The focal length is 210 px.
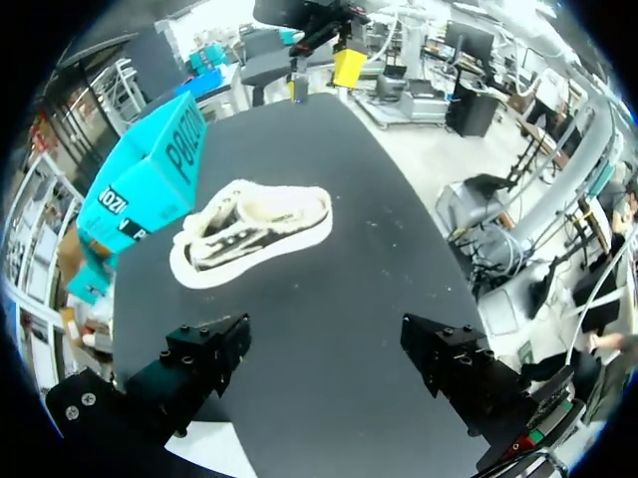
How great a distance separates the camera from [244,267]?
286 mm

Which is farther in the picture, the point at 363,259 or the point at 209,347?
the point at 363,259

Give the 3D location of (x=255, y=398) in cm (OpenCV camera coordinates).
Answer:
(-9.4, 19.6, 20.7)

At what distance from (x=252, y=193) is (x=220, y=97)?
3.821ft

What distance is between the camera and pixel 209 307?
0.267 metres

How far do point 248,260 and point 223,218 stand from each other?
6.8 centimetres

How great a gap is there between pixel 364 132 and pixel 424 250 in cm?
30.6

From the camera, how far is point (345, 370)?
223 millimetres

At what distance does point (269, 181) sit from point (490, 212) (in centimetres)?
103.6

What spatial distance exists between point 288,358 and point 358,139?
430 millimetres

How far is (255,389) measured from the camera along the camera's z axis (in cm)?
21.3

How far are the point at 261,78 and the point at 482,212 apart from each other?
136.7 cm

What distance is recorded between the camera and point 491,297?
2.409 feet

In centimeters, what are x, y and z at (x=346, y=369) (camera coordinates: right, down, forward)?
(2.2, 14.9, 22.3)

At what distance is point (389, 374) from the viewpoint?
0.708 feet

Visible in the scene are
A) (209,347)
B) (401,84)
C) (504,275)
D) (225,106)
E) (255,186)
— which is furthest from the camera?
(401,84)

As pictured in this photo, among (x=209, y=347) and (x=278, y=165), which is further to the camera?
(x=278, y=165)

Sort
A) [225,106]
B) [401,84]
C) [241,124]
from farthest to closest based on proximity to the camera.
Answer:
[401,84]
[225,106]
[241,124]

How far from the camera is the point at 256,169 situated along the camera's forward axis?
38.9 cm

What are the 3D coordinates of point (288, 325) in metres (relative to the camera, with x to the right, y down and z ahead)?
(-0.051, 0.100, 0.253)

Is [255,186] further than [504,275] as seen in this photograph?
No

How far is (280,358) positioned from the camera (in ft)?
0.764

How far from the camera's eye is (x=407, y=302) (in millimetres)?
256
